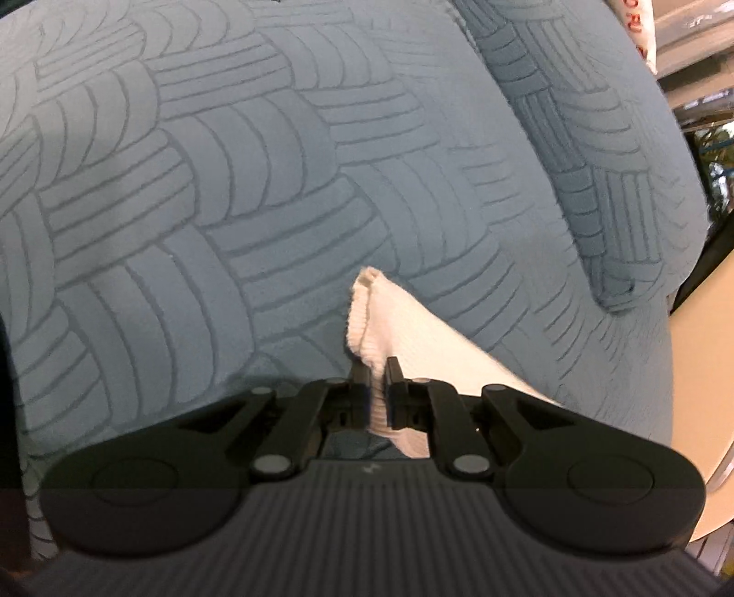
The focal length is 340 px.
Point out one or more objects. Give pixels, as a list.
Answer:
- blue cover (229, 183)

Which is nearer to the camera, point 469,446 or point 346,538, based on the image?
point 346,538

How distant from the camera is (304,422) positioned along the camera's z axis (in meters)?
0.073

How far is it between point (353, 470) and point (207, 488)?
2.6 cm

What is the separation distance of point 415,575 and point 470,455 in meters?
0.028

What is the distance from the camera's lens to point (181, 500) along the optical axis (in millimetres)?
43

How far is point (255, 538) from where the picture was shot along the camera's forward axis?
39 millimetres

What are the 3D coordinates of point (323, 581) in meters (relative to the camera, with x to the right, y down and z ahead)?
(-0.007, 0.038, 0.035)

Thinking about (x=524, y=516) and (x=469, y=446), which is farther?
(x=469, y=446)

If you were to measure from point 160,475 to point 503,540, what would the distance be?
59mm

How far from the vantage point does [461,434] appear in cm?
6.8

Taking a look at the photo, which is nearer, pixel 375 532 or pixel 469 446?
pixel 375 532

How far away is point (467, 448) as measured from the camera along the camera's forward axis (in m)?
0.062

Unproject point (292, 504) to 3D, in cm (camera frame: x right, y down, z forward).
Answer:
(-1.3, 3.2, 4.6)

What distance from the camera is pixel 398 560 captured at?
0.039 m

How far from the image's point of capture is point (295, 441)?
6.5cm

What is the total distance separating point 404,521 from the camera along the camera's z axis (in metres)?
0.044
